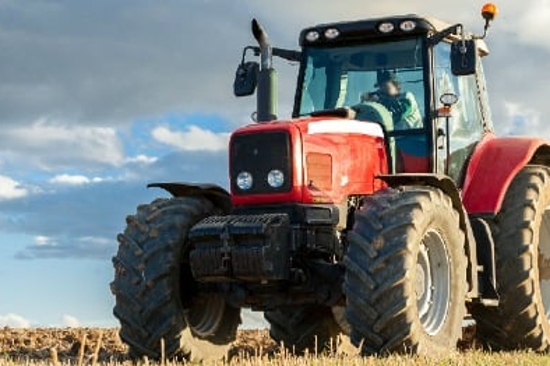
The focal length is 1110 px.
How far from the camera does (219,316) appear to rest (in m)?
9.65

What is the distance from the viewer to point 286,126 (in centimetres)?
896

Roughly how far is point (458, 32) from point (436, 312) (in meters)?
2.72

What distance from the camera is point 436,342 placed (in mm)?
8782

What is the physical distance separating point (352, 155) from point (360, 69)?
1.03 m

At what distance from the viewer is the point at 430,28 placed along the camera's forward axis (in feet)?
32.3

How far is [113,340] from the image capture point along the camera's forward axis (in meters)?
13.5

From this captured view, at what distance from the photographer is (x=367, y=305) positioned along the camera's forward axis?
8.13 m

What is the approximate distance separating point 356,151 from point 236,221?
54.1 inches

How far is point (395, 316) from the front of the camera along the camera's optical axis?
8.10m

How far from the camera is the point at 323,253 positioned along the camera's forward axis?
8.93 m

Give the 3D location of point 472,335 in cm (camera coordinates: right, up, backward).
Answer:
(234, -181, -1309)

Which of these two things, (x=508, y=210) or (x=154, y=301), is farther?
(x=508, y=210)

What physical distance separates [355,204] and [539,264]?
3.43 meters

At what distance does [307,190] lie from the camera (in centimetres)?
897

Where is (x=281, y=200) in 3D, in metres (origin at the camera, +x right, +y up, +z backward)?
(0.05, -0.14, -8.99)

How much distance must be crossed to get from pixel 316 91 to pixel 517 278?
99.0 inches

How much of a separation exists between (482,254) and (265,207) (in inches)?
89.2

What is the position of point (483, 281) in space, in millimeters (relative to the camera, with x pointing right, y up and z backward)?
(1913, -902, -10136)

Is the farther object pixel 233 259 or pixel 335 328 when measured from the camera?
pixel 335 328
